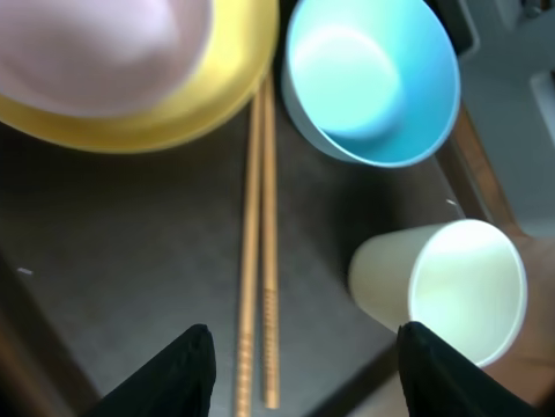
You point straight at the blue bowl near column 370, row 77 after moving 0.049 metres right and 0.039 metres up.
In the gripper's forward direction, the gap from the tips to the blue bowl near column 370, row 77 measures 0.213 metres.
